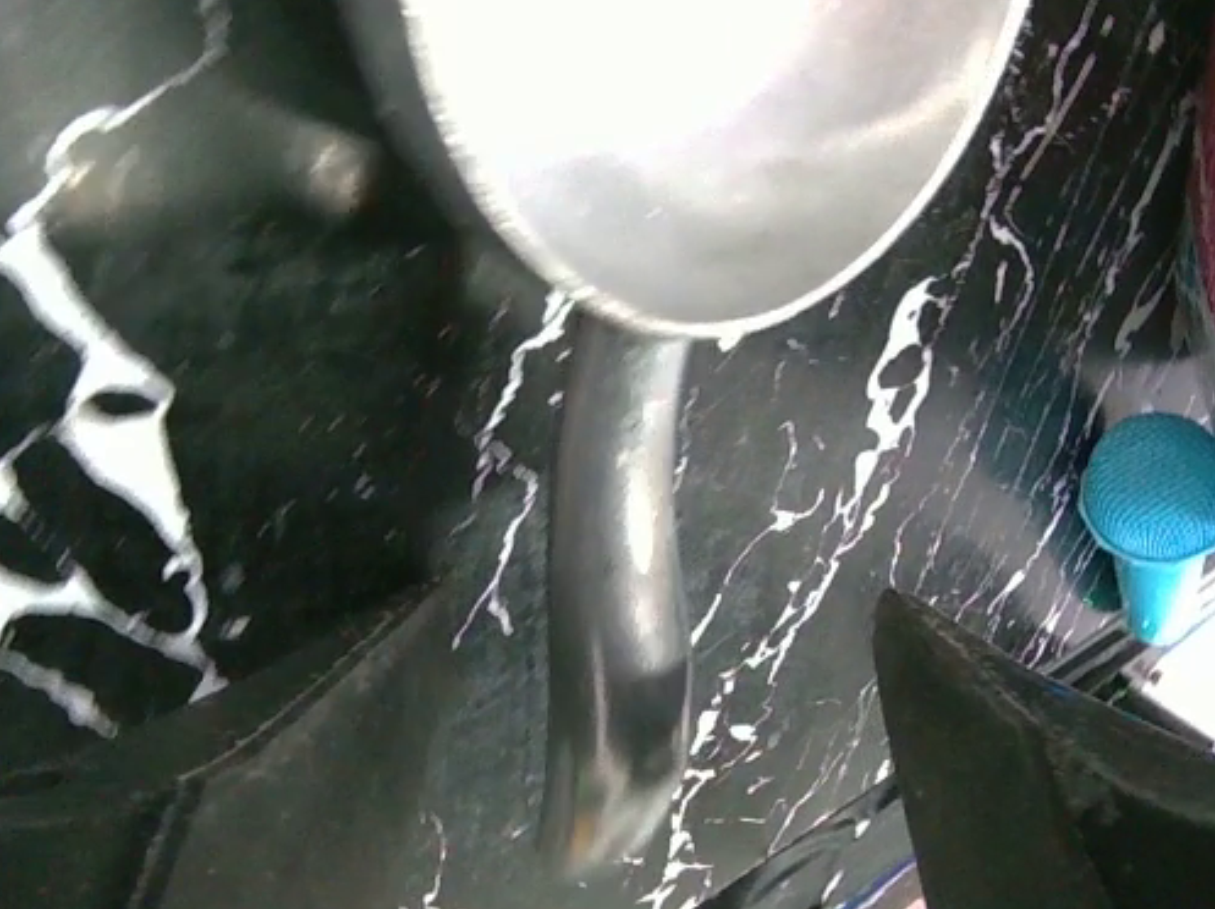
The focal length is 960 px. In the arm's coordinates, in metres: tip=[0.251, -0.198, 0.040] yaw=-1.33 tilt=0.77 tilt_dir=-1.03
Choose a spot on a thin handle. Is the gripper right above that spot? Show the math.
Thin handle: at (619, 602)
Going straight down, the gripper lands at: (561, 531)
Error right in the picture ≈ -0.020 m (measured parallel to the ground, though from here the point appears right of the landing spot)
Error up in the picture ≈ 0.024 m (measured parallel to the ground, though from here the point appears below the landing spot)
Picture right, in the arm's axes = (cos(yaw), sin(yaw)) = (cos(-1.33), sin(-1.33)) = (0.238, -0.971)
Picture up, in the arm's axes = (-sin(yaw), cos(yaw)) = (0.971, 0.238)
Move = error right · picture right + error up · picture up = -0.020 · (0.238, -0.971) + 0.024 · (0.971, 0.238) = (0.019, 0.025) m
New position = tip + move = (0.251, -0.198) + (0.019, 0.025) = (0.270, -0.173) m
Length of the move = √(0.019² + 0.025²) = 0.031 m
Lined up (within 0.02 m)? 0.031 ≥ 0.02, so no
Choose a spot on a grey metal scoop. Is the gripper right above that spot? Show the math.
Grey metal scoop: at (700, 106)
Going straight down, the gripper lands at: (561, 531)
Error right in the picture ≈ 0.004 m
Error up in the picture ≈ 0.075 m
Picture right, in the arm's axes = (cos(yaw), sin(yaw)) = (cos(-1.33), sin(-1.33)) = (0.238, -0.971)
Picture up, in the arm's axes = (-sin(yaw), cos(yaw)) = (0.971, 0.238)
Move = error right · picture right + error up · picture up = 0.004 · (0.238, -0.971) + 0.075 · (0.971, 0.238) = (0.074, 0.014) m
New position = tip + move = (0.251, -0.198) + (0.074, 0.014) = (0.325, -0.184) m
Length of the move = √(0.074² + 0.014²) = 0.075 m
Lined up (within 0.02 m)? 0.075 ≥ 0.02, so no
